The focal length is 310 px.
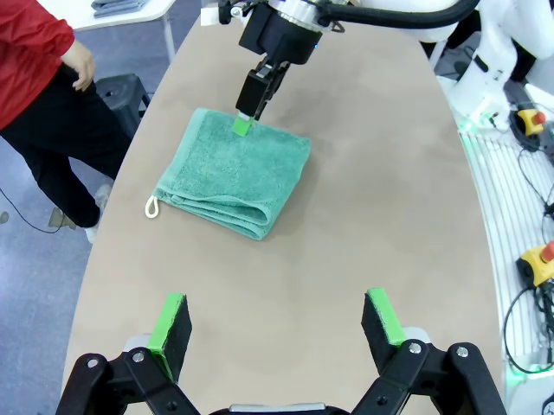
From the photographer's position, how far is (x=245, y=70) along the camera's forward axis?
0.58 meters

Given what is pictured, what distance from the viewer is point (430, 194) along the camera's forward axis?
18.21 inches

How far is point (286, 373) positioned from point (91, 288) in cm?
27.5

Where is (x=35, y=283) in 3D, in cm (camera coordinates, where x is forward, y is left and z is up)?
(119.1, 118.4, -34.6)

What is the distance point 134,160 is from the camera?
0.47 metres

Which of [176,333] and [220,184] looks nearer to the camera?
[176,333]

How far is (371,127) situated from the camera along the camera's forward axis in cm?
52.4

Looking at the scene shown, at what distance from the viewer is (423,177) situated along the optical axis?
0.48m

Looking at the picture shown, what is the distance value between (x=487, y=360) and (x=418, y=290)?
0.513 feet

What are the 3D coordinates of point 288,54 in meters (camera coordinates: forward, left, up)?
(0.347, -0.015, 0.192)

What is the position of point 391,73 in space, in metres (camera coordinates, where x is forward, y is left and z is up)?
(0.616, -0.256, 0.310)

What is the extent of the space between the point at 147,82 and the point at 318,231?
1.92 meters

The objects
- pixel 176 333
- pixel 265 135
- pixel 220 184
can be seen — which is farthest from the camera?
pixel 265 135

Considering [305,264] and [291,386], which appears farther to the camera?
[305,264]

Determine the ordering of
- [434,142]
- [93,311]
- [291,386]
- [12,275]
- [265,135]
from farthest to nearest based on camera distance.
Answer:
[12,275] > [434,142] > [265,135] > [93,311] > [291,386]

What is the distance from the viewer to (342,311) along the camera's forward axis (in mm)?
370

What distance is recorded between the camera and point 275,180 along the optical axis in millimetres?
442

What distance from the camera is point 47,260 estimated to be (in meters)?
1.25

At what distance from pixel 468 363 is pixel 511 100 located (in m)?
1.13

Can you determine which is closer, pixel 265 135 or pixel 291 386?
pixel 291 386

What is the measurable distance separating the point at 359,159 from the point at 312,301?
0.791 ft

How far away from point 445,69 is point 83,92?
7.771 feet

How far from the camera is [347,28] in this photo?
0.70 meters
